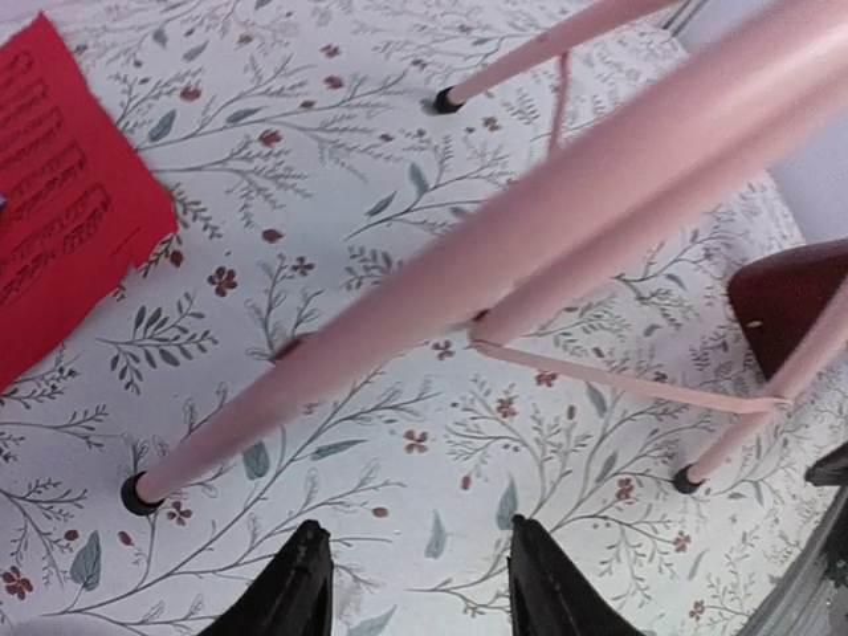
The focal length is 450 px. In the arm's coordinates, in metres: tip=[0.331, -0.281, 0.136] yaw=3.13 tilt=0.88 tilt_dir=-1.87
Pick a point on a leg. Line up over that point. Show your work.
Leg: at (554, 45)
Going straight down, the gripper lands at: (337, 509)
Error right in the image ~ 0.092 m
Error up in the image ~ 0.249 m
Image right, in the arm's axes = (cos(yaw), sin(yaw)) = (cos(3.13), sin(3.13)) = (-1.000, 0.012)
Image up, in the arm's axes = (-sin(yaw), cos(yaw)) = (-0.012, -1.000)
Move = error right * image right + error up * image up = 0.092 * (-1.000, 0.012) + 0.249 * (-0.012, -1.000) = (-0.095, -0.248) m
New position = tip + move = (0.331, -0.281) + (-0.095, -0.248) = (0.236, -0.529) m
Distance to move = sqrt((-0.095)**2 + (-0.248)**2) = 0.266 m
Lined up already (within 0.02 m)? 0.266 >= 0.02, so no
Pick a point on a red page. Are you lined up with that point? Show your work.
Red page: at (86, 212)
Going straight down, the gripper lands at: (337, 509)
Error right in the image ~ -0.165 m
Error up in the image ~ 0.146 m
Image right, in the arm's axes = (cos(yaw), sin(yaw)) = (cos(3.13), sin(3.13)) = (-1.000, 0.012)
Image up, in the arm's axes = (-sin(yaw), cos(yaw)) = (-0.012, -1.000)
Move = error right * image right + error up * image up = -0.165 * (-1.000, 0.012) + 0.146 * (-0.012, -1.000) = (0.163, -0.148) m
New position = tip + move = (0.331, -0.281) + (0.163, -0.148) = (0.494, -0.429) m
Distance to move = sqrt(0.163**2 + (-0.148)**2) = 0.220 m
Lined up (within 0.02 m)? 0.220 >= 0.02, so no
